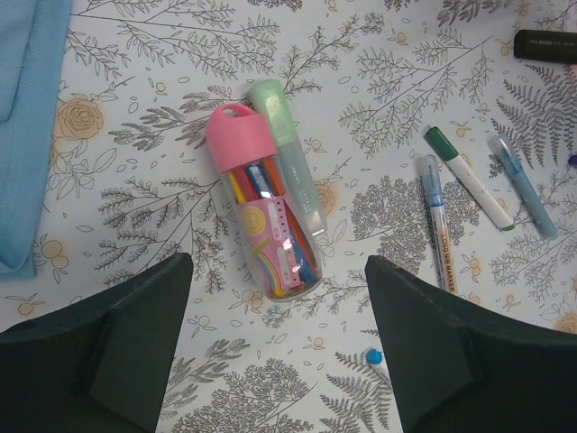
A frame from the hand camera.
The axial distance from the jaws to the blue cloth located at (32, 24) is 147 millimetres.
Depth-wise, along the approach, the blue-capped pen located at (499, 143) lies in front of the fingers by 171 millimetres.
The axial distance from the jaws to the green highlighter located at (267, 95) is 142 millimetres.
